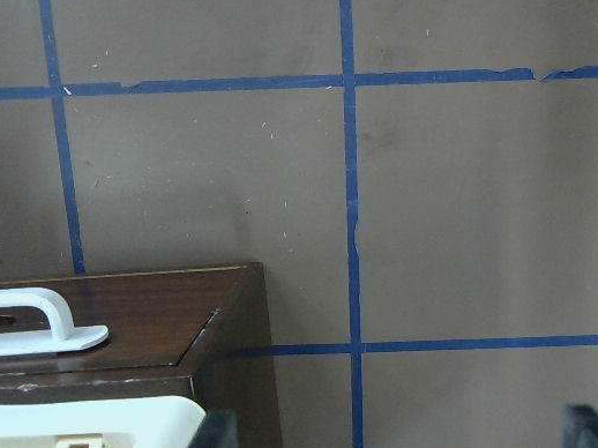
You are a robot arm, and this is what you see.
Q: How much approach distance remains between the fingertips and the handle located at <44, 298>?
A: 17.7 cm
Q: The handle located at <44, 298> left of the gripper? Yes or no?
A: yes
